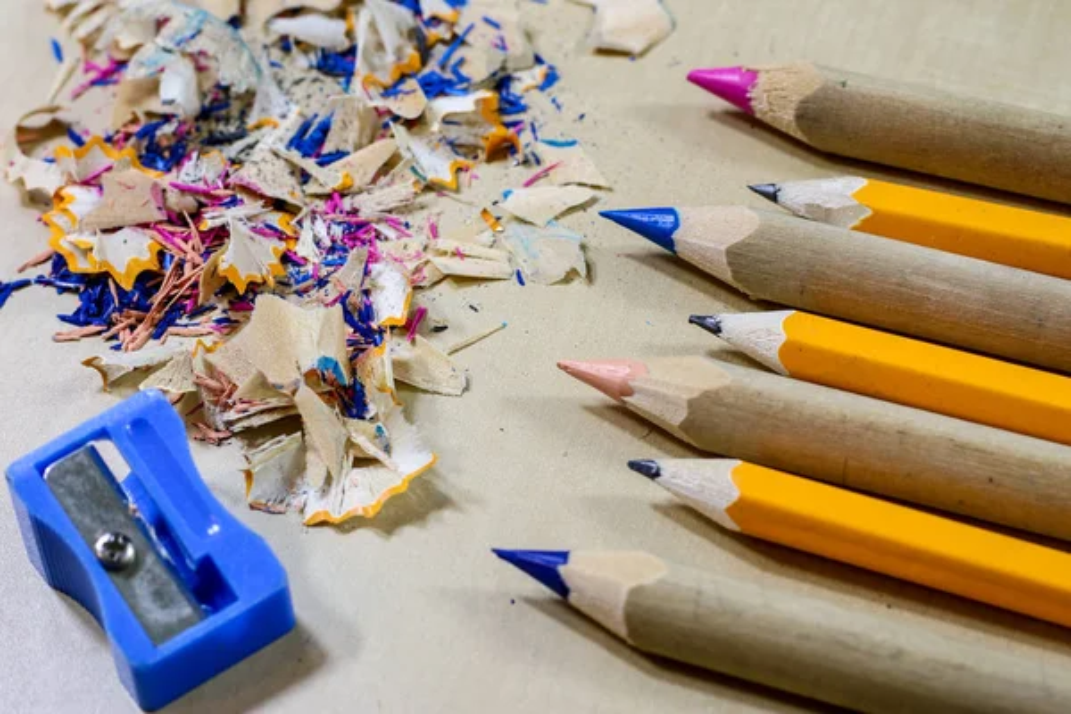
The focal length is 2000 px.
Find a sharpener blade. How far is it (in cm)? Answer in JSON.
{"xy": [125, 529], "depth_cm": 20.9}
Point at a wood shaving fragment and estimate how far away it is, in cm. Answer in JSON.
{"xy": [372, 477], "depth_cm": 22.2}
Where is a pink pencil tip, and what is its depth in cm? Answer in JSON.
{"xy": [607, 375], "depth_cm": 22.2}
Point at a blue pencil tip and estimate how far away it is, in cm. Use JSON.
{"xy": [539, 566], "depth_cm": 20.7}
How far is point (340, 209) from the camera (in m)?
0.250
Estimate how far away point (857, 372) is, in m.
0.223
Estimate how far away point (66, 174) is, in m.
0.251
